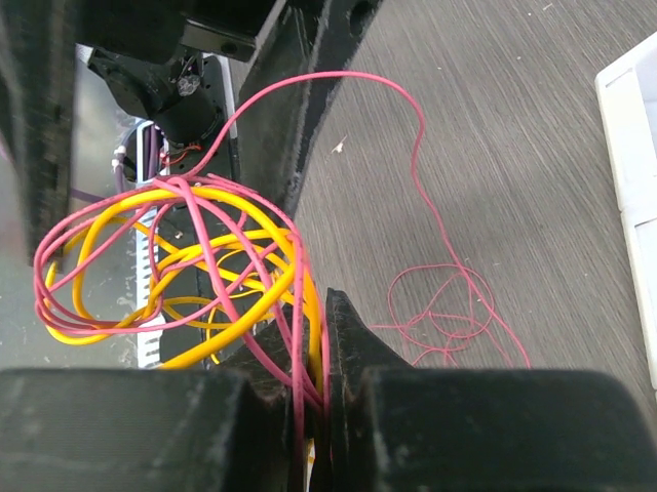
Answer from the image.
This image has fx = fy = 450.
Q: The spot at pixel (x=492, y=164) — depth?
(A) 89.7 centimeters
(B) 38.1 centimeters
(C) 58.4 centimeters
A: B
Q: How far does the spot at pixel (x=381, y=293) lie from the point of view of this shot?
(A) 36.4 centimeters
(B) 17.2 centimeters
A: A
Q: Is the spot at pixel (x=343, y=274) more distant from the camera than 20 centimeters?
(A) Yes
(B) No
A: A
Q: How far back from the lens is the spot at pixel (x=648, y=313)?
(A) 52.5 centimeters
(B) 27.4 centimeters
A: B
